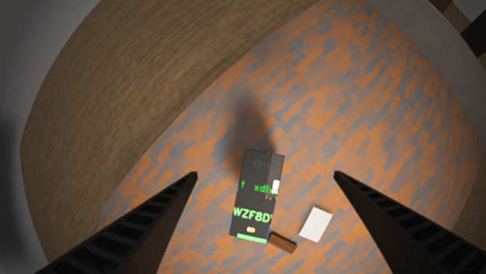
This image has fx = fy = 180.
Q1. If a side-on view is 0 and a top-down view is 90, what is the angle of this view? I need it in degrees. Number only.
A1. 77

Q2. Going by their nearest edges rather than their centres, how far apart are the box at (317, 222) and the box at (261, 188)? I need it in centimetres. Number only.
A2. 9.0

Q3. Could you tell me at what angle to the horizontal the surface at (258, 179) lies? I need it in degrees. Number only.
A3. 0

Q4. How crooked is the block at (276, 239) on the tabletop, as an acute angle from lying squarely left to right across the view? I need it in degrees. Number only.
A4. 30

